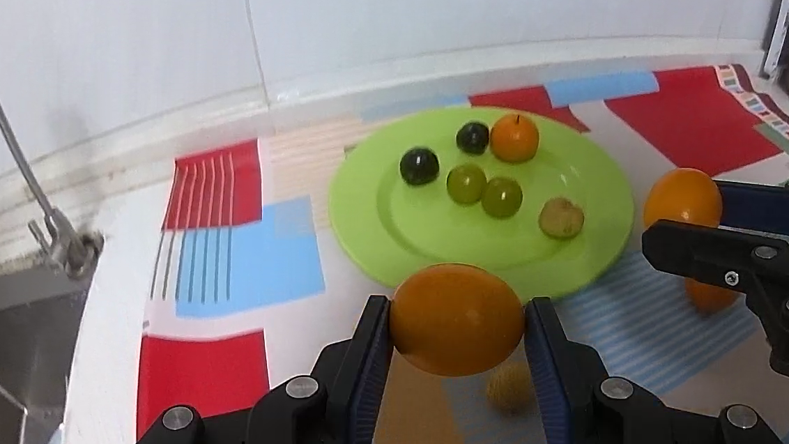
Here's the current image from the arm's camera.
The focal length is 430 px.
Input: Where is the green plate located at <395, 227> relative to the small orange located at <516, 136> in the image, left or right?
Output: Left.
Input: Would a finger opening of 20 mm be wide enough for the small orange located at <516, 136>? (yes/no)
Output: No.
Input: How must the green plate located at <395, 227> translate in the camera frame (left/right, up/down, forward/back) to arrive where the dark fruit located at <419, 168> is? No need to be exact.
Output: Right: 14 mm, up: 42 mm and forward: 25 mm.
